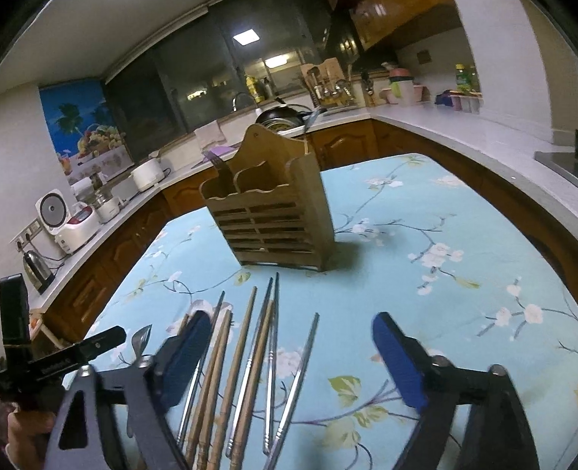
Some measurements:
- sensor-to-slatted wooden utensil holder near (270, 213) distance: 27cm
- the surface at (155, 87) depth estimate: 165cm
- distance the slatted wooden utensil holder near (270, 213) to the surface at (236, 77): 194cm
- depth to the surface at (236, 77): 163cm
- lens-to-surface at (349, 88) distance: 137cm
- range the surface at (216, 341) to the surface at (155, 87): 240cm
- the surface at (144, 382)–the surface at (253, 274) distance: 27cm
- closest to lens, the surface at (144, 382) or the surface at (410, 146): the surface at (144, 382)
